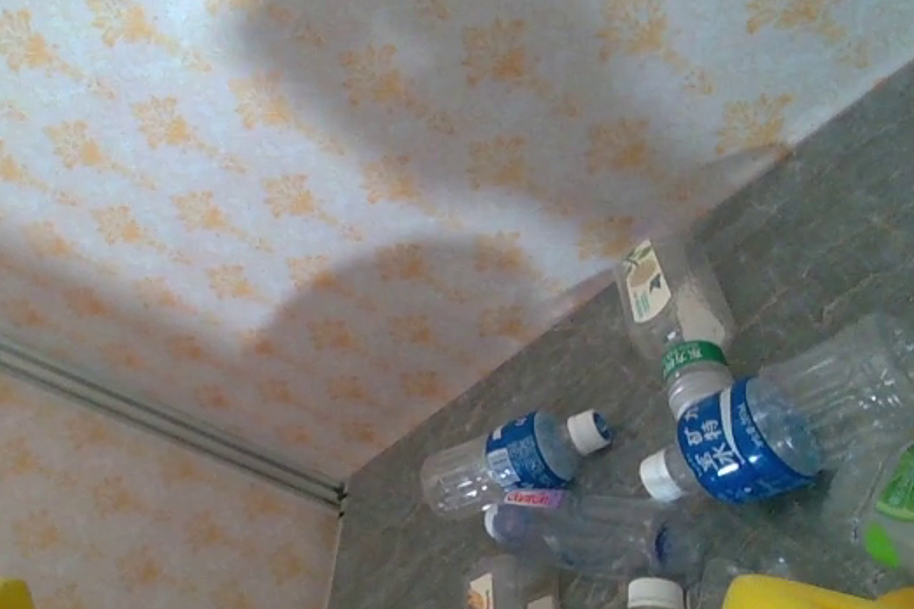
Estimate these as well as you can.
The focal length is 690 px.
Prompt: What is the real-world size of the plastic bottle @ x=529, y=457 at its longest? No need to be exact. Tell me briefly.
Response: Somewhere around 6 in.

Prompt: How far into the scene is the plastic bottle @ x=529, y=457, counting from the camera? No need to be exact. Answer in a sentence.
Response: The camera is 21 in from the plastic bottle @ x=529, y=457.

